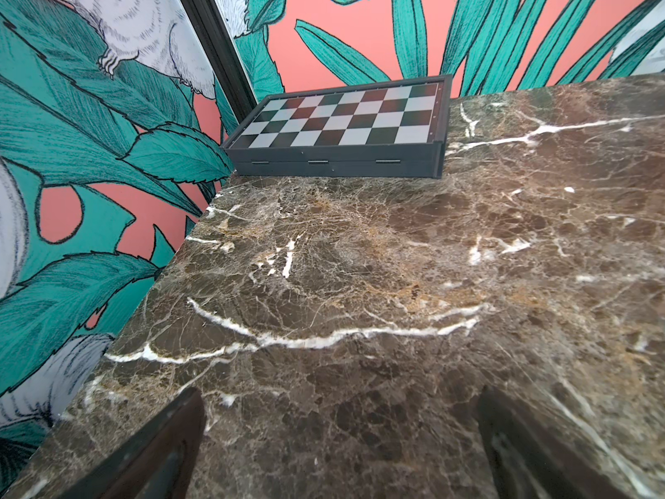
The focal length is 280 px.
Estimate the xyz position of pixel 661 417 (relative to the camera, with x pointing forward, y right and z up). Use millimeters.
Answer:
(127, 151, -72)

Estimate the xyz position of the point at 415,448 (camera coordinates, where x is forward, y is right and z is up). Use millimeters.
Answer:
(144, 42, -94)

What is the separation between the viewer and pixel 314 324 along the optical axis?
7.93 inches

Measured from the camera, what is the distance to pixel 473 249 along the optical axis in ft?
0.675

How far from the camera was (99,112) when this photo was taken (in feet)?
0.927

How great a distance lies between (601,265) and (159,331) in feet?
1.058

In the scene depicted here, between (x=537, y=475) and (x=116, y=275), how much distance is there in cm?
35.9

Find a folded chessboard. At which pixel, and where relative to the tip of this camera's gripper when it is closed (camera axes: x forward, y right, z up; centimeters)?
[343, 124], offset (19.8, 0.9, 17.2)

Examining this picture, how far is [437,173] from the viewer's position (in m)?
0.259

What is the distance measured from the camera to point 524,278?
0.182 metres

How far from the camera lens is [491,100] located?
322 mm

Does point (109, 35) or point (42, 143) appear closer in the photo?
point (42, 143)

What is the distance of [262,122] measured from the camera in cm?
34.9

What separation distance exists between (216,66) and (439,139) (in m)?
0.358

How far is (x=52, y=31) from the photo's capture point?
24.7cm

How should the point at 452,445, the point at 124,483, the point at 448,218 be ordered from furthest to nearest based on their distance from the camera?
1. the point at 448,218
2. the point at 452,445
3. the point at 124,483

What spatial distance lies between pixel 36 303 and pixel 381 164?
32.1 centimetres

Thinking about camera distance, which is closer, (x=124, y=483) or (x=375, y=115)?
(x=124, y=483)
